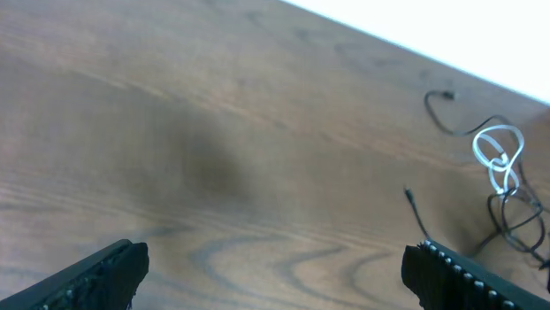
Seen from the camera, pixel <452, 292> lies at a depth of 78 millimetres.
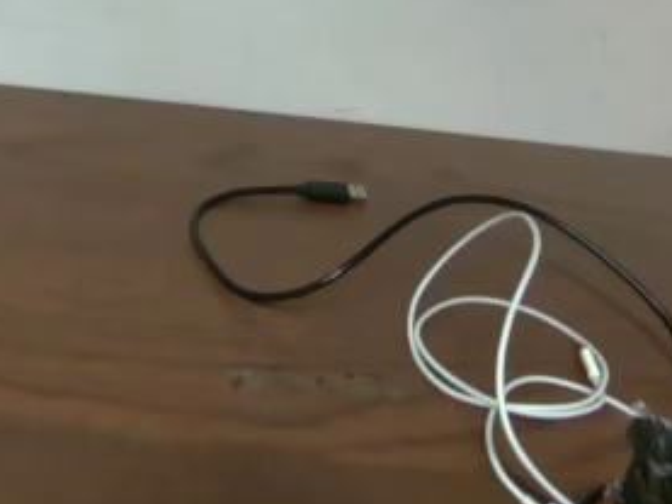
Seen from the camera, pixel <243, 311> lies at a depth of 393 millimetres.
